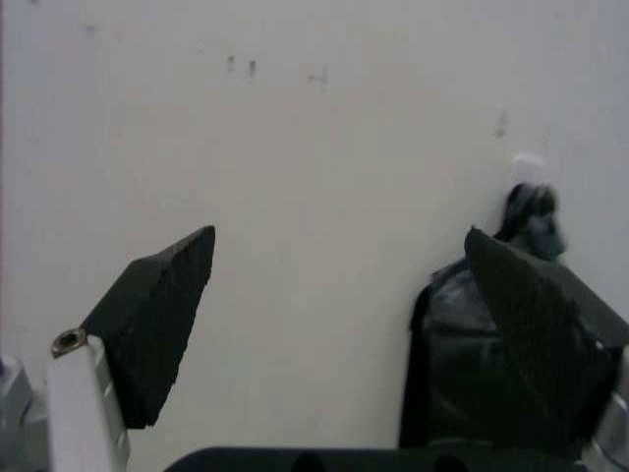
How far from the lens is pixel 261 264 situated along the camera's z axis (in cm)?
47.4

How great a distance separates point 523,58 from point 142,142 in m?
0.559

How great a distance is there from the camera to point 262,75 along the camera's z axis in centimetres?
44.7

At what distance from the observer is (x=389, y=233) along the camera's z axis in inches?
19.06

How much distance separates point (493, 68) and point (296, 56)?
0.291m

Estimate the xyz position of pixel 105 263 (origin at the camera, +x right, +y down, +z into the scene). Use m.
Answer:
(-0.297, 0.027, 0.455)

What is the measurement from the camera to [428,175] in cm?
48.0

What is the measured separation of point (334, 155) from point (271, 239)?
130mm

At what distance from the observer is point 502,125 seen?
0.480 meters

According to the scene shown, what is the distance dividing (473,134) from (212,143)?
15.07 inches

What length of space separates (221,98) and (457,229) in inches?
14.88

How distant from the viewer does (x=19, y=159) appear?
1.416 feet

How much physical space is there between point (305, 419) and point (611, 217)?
1.776 ft

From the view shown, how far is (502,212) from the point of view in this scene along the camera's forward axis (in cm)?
49.4

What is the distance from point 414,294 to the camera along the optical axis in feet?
1.629

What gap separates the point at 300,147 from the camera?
1.513ft

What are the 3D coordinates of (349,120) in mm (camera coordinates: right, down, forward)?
(53, -127, 463)

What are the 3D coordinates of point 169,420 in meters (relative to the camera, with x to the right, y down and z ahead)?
(-0.220, 0.210, 0.487)
